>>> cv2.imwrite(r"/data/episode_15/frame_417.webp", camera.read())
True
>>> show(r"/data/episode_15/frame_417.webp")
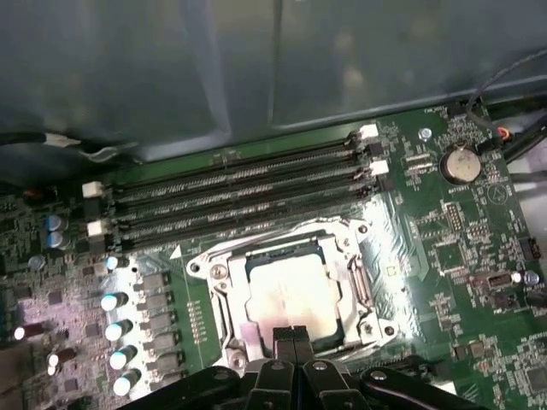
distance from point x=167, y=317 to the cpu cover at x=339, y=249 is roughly 3.8 inches
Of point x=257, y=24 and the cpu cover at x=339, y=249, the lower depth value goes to point x=257, y=24.
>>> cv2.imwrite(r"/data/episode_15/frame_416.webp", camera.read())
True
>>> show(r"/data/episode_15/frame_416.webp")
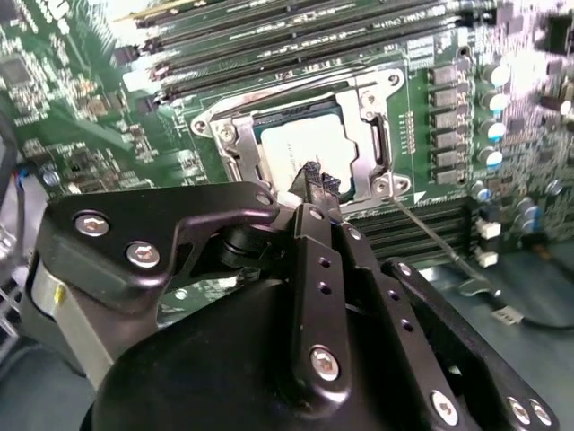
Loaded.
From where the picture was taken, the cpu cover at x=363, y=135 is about 6.7 inches away.
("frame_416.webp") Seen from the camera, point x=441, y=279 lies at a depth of 8.6 inches.
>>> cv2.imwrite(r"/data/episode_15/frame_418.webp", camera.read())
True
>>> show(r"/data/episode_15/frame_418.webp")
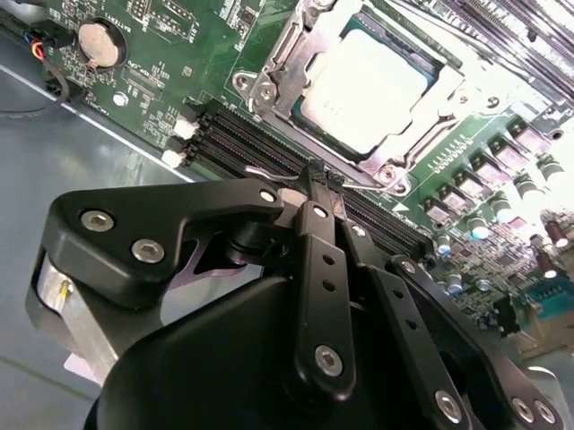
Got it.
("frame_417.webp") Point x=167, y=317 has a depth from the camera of 6.7 inches.
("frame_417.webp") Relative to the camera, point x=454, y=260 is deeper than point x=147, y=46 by 3.4 inches.
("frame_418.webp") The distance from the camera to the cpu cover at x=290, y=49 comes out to 5.8 inches.
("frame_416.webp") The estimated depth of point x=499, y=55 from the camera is 6.2 inches.
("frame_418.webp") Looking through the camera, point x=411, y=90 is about 5.7 inches away.
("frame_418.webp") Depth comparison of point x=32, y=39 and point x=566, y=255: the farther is point x=566, y=255.
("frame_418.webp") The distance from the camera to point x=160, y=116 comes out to 7.4 inches.
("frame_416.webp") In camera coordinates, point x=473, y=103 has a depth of 6.7 inches.
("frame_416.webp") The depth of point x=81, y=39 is 6.1 inches.
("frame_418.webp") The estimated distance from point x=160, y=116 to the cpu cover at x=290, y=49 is 3.2 inches.
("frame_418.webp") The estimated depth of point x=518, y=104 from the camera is 5.7 inches.
